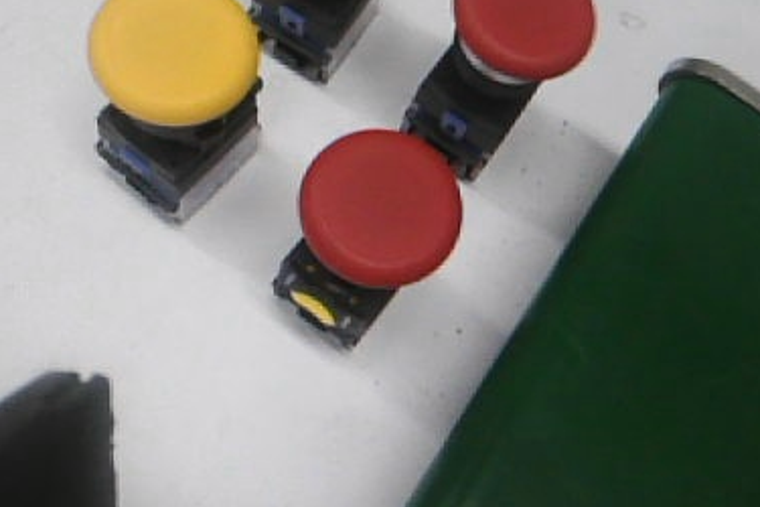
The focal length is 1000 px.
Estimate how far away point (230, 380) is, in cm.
28.3
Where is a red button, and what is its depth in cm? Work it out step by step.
Pixel: (380, 207)
Edge pixels: (300, 208), (461, 208)
Size in the image = 461 - 300 = 161 px
Real size ≈ 3.7 cm
Depth = focal length × real size / size in the image = 1000 × 3.7 / 161 = 23.0 cm
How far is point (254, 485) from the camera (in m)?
0.275
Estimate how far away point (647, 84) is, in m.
0.344
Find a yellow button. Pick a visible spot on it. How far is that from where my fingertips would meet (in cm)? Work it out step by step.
Where the fingertips would meet: pixel (448, 492), depth ≈ 11.6 cm
Yellow button: pixel (173, 41), depth ≈ 23.5 cm
Forward = object depth - fingertip depth = 23.5 - 11.6 = 11.9 cm
Right of the fingertips ≈ -6.5 cm
Down from the fingertips ≈ -7.2 cm
Total distance = √(forward² + right² + down²) = √(11.9² + (-6.5)² + (-7.2)²) = 15.4 cm
